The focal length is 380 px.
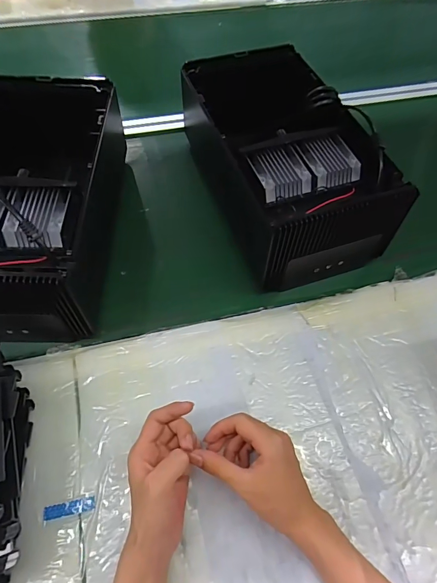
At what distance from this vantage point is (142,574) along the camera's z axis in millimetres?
315

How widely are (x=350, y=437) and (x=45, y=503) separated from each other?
1.076ft

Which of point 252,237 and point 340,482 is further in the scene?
point 252,237

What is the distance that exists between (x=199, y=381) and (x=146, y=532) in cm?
16.6

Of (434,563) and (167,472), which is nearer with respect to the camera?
(167,472)

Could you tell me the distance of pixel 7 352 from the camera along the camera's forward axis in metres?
0.474

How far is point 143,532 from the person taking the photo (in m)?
0.325

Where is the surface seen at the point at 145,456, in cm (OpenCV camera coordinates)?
(-6.9, 15.6, 36.2)

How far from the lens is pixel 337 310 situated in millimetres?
504

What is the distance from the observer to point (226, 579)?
0.362 metres

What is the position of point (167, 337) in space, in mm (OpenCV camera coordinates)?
(-64, 57, 478)

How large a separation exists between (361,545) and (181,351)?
0.273 meters

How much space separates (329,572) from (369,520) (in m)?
0.082

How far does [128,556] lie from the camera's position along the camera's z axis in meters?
0.323

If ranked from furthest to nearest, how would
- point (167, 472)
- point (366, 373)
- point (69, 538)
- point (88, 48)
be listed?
1. point (88, 48)
2. point (366, 373)
3. point (69, 538)
4. point (167, 472)

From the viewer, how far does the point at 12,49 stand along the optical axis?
3.515ft

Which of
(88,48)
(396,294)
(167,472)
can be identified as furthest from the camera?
(88,48)

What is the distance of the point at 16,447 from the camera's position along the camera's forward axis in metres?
0.364

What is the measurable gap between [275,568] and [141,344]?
0.890 feet

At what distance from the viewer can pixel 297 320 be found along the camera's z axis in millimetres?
497

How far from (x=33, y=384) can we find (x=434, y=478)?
456mm

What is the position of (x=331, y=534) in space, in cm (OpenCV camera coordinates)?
(10.1, 21.8, 34.3)

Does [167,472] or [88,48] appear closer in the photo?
[167,472]
